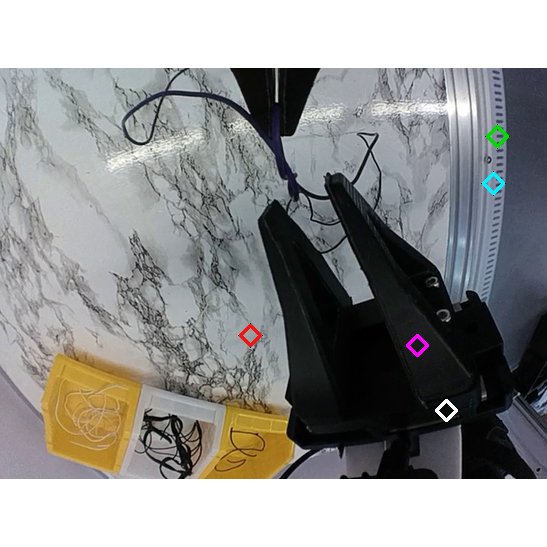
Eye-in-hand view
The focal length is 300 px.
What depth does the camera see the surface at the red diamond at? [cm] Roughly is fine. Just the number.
37
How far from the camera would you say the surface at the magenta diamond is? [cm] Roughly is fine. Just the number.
8
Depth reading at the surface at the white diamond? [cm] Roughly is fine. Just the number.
9
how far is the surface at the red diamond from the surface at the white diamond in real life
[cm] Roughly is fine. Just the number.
30
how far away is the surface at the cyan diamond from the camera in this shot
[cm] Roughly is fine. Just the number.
34
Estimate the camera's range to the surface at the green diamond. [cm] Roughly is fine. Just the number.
31
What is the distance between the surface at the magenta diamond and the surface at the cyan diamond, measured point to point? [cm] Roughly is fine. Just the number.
41
